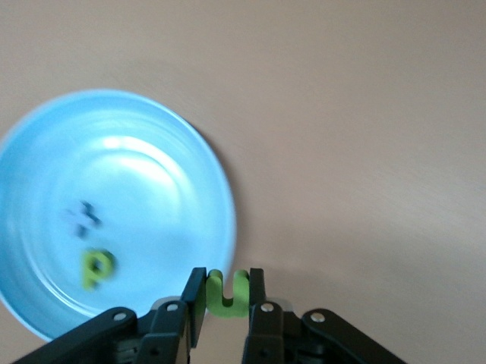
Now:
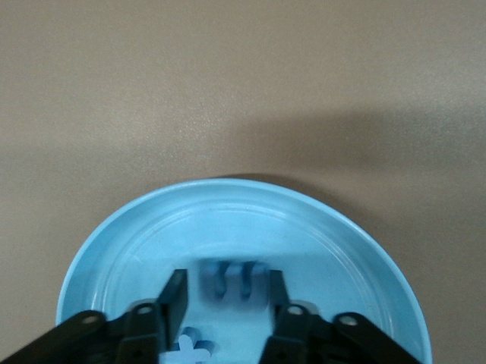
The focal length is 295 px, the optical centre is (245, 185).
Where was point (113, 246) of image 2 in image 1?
[60, 123]
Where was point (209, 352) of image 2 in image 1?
[95, 223]
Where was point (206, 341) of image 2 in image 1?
[94, 217]
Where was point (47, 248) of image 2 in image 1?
[11, 113]
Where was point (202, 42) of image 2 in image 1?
[175, 24]
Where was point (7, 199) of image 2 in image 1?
out of view
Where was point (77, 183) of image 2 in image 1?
[56, 77]
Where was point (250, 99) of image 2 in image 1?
[190, 68]
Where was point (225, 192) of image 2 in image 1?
[148, 112]
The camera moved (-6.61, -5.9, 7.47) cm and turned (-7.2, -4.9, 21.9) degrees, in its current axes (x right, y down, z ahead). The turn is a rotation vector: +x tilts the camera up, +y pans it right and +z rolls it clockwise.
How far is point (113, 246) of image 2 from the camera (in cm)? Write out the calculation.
Same point in image 1: (60, 123)
Lens distortion: small
Corrected for the turn = (60, 123) rotated by (7.2, 4.9, -21.9) degrees = (74, 156)
Parallax in y = 156 - 246 = -90 px
Pixels from centre = 156 - 185 = -29 px
Depth = (focal length * move down - pixels from centre * move ahead) / parallax = (295 * (-5.9) - (-29) * 7.47) / (-90) = (-1740.5 - (-216.63)) / (-90) = -1523.87 / (-90) = 16.9 cm
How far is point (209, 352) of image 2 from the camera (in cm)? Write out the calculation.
Same point in image 1: (95, 223)
Lens distortion: small
Corrected for the turn = (95, 223) rotated by (7.2, 4.9, -21.9) degrees = (144, 231)
Parallax in y = 231 - 352 = -121 px
Pixels from centre = 231 - 185 = 46 px
Depth = (focal length * move down - pixels from centre * move ahead) / parallax = (295 * (-5.9) - 46 * 7.47) / (-121) = (-1740.5 - 343.62) / (-121) = -2084.12 / (-121) = 17.2 cm
